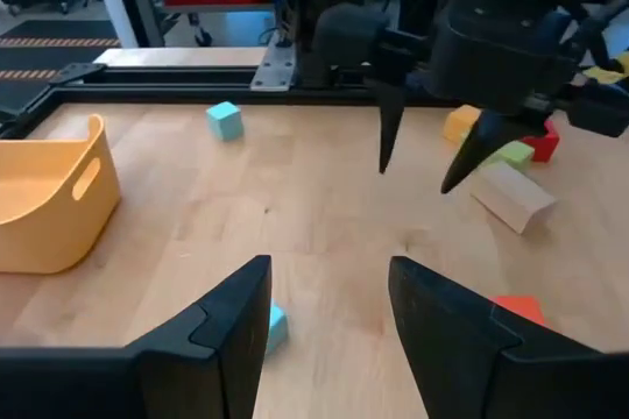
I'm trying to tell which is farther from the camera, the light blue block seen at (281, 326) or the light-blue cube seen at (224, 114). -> The light-blue cube
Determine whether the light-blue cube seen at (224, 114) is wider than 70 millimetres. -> No
